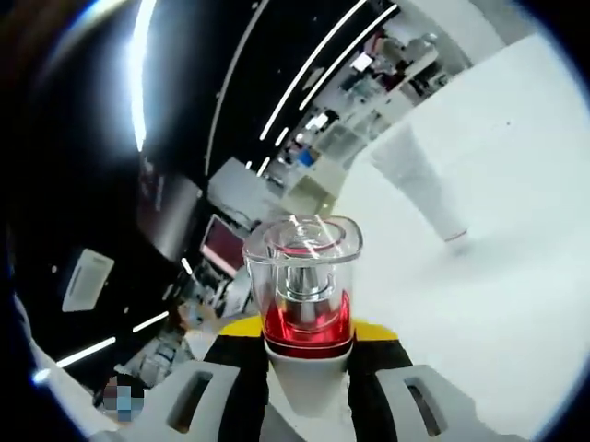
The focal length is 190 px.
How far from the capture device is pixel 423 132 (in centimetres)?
51.0

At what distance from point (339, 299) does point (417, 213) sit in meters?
0.358

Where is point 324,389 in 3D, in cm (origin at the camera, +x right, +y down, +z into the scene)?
(0.9, 8.4, 7.7)

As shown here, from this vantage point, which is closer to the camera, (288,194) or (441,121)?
(441,121)

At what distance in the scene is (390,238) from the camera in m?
0.389

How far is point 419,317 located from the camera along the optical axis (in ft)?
0.719

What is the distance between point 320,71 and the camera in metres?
3.556

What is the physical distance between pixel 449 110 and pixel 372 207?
44.9cm

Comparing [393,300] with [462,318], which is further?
[393,300]

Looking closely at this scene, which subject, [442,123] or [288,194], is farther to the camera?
[288,194]

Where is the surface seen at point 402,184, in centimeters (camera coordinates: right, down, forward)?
(10.7, -5.2, 19.9)

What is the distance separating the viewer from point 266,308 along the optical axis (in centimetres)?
7.6

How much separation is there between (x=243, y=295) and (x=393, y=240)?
0.525 meters

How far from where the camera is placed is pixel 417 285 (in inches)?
10.15

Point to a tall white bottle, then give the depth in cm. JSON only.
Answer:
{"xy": [426, 183], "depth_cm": 18.6}

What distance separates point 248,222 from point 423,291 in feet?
14.493

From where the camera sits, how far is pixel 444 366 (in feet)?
0.455

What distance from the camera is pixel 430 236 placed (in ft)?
0.952
